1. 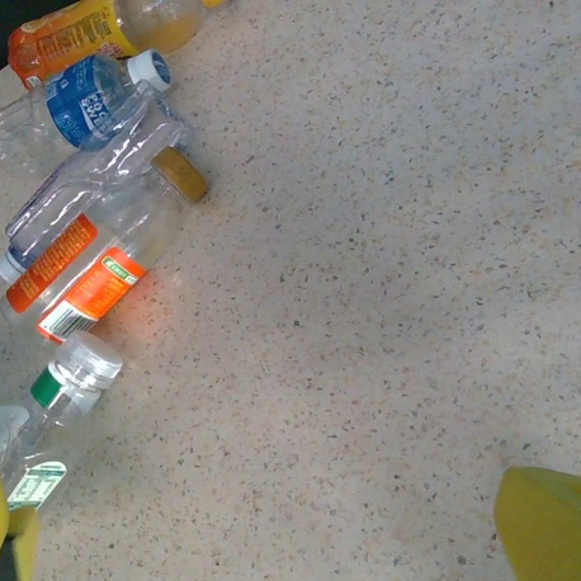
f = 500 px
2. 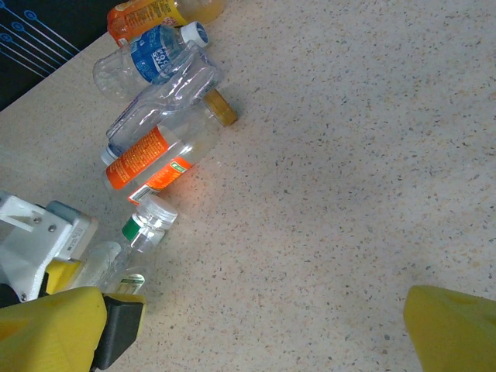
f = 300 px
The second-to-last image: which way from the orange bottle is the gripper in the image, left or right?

Right.

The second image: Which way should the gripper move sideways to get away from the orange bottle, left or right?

Right.

